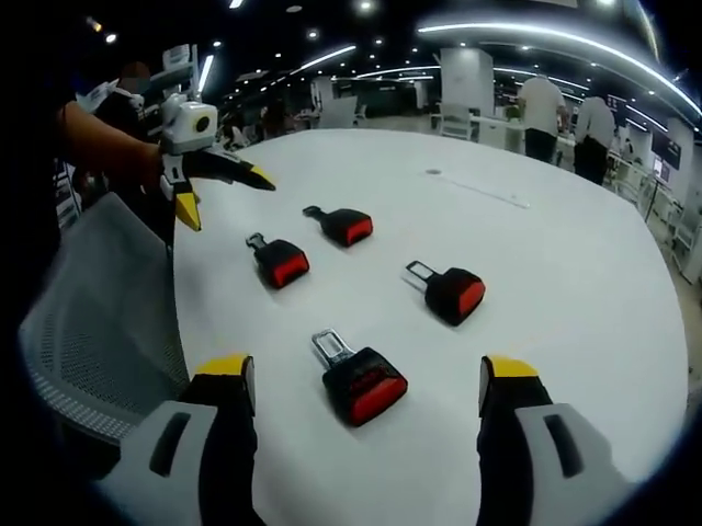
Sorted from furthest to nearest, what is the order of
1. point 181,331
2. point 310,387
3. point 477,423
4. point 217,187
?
1. point 217,187
2. point 181,331
3. point 310,387
4. point 477,423

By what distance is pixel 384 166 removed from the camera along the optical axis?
65.7 cm

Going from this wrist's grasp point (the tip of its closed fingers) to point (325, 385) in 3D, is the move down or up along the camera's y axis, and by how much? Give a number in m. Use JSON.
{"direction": "down", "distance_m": 0.032}

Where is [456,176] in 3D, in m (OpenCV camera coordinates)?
(0.265, -0.224, 0.557)

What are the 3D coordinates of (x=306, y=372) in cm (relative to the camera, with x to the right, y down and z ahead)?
(-4.5, 9.8, 18.3)

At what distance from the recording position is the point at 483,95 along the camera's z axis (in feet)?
11.35

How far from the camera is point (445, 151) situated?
0.81m

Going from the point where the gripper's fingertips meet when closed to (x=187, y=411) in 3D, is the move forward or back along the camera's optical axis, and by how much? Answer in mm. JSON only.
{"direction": "back", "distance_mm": 73}

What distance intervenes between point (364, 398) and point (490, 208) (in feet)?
1.37

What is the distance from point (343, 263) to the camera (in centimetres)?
30.0

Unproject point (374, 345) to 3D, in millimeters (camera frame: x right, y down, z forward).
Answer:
(15, 77, 200)

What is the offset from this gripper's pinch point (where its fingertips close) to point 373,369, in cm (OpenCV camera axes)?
(0.7, 1.7, 2.9)

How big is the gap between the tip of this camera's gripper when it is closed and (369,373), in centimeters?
3.3

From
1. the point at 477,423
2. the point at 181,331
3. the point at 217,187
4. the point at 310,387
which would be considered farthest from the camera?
the point at 217,187

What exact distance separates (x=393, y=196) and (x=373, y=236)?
15.8 centimetres

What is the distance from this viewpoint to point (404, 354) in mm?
190

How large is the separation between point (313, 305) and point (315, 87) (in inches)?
270.90

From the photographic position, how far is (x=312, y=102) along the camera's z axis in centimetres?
535.1

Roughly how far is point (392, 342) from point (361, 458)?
10.8 cm

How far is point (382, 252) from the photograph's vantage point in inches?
12.26

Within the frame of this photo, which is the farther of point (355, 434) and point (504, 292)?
point (504, 292)

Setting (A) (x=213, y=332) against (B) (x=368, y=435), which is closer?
(B) (x=368, y=435)

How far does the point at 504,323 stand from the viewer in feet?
0.65

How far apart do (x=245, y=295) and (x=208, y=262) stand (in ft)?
0.45

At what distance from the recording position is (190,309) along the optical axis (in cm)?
25.0

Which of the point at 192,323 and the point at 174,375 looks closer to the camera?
the point at 174,375

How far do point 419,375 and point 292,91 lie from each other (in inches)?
276.04
